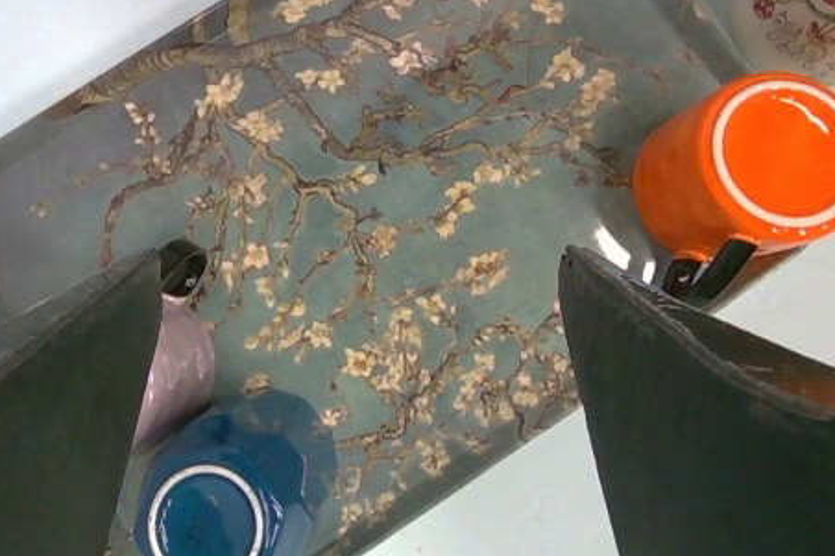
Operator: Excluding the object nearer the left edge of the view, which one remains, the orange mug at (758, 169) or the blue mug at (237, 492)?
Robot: The orange mug
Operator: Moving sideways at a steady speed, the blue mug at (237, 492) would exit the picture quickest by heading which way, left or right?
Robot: Left
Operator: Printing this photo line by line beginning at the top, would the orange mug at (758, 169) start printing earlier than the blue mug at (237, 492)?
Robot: Yes
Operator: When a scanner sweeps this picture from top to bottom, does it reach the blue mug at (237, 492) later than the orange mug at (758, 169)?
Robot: Yes
